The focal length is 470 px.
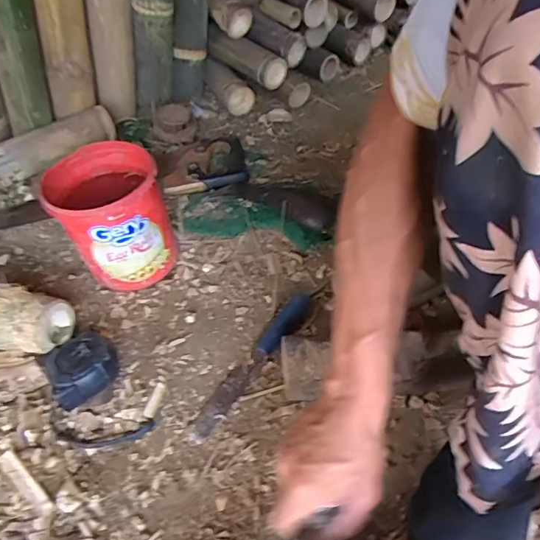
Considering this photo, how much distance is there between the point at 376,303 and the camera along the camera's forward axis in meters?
0.361

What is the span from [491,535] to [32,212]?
2.427 ft

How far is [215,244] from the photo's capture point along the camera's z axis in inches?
28.53

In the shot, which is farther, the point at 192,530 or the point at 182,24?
the point at 182,24

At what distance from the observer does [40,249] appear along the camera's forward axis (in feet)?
2.424

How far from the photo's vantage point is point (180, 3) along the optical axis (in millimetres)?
866

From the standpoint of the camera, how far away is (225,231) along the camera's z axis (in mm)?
730

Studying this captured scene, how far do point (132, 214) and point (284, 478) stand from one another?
366mm

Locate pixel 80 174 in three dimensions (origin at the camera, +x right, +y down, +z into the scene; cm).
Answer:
(-25.7, -12.9, 65.5)

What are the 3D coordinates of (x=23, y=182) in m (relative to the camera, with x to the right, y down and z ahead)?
(-0.412, -0.146, 0.810)

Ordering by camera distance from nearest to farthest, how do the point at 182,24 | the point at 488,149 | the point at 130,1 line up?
the point at 488,149 → the point at 130,1 → the point at 182,24

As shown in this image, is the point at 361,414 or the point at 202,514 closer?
the point at 361,414

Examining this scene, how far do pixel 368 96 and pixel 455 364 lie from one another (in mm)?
686

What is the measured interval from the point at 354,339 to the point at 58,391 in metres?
0.354

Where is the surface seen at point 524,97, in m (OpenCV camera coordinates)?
(0.084, -0.057, 0.154)

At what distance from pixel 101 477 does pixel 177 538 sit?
0.110 meters

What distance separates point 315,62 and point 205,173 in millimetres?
417

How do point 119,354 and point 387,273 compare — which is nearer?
point 387,273

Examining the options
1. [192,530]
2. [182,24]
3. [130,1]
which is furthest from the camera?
[182,24]

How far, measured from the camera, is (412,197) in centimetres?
34.8

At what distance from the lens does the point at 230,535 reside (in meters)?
0.461

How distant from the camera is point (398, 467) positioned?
19.70 inches

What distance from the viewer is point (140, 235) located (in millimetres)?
615
